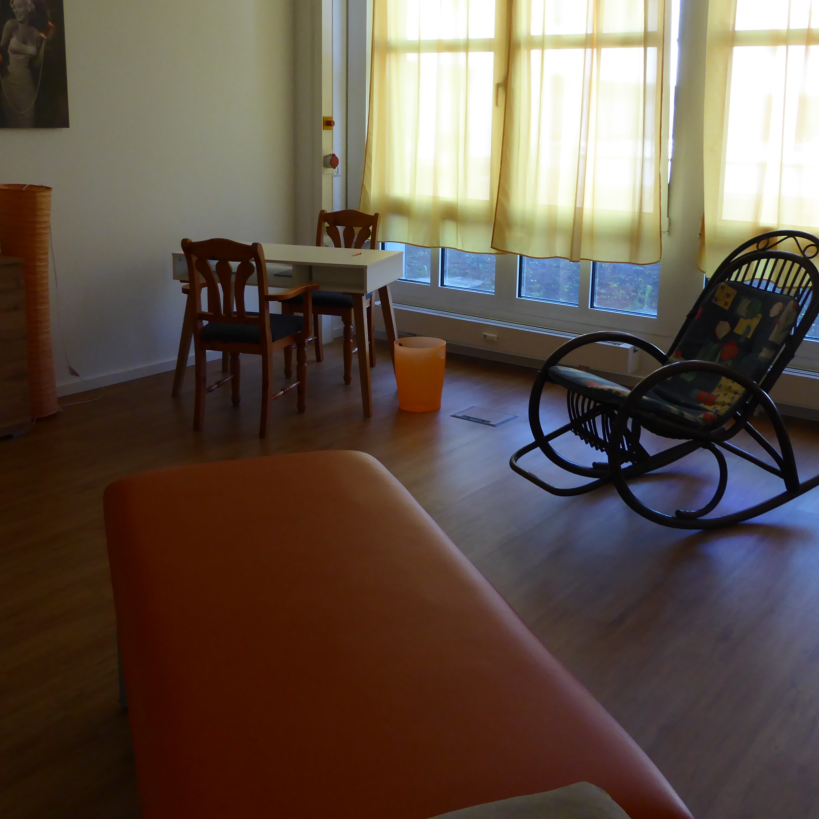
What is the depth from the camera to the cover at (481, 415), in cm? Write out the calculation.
Opposite edges: (453, 413), (516, 417)
Physical size across the line of sight ≈ 32.7 cm
Apparent size = √((516 − 453)² + (417 − 413)²) = 63 px
Focal length ≈ 950 px
Depth = focal length × physical size ÷ apparent size = 950 × 32.7 ÷ 63 = 493.1 cm
